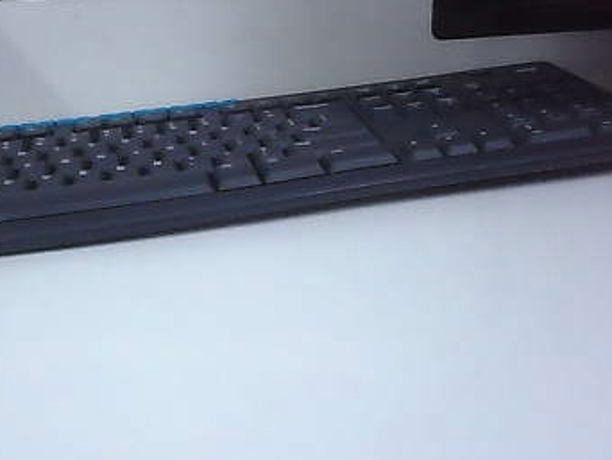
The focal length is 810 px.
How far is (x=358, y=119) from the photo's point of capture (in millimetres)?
467

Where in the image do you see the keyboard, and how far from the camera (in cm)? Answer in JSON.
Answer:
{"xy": [235, 154], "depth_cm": 42.6}

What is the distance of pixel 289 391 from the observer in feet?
0.96

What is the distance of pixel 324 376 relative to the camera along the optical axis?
0.987ft

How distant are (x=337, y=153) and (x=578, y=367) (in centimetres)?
17.2

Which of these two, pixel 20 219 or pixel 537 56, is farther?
pixel 537 56

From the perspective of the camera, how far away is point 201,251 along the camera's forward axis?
38.5cm

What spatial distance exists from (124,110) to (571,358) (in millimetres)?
393

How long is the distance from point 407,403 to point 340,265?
97mm

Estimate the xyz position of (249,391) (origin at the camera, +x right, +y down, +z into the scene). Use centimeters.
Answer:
(-2.0, 5.9, 29.3)

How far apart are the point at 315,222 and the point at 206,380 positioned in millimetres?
133

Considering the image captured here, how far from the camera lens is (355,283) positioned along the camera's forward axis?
0.36 metres

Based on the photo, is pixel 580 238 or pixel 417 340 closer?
pixel 417 340

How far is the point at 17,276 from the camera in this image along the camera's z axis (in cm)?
36.5

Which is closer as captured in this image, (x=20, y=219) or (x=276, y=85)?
(x=20, y=219)

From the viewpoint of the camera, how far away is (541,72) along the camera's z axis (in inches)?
20.84

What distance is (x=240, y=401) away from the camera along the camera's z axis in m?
0.29

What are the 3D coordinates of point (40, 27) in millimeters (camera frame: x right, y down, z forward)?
(-187, -142, 560)
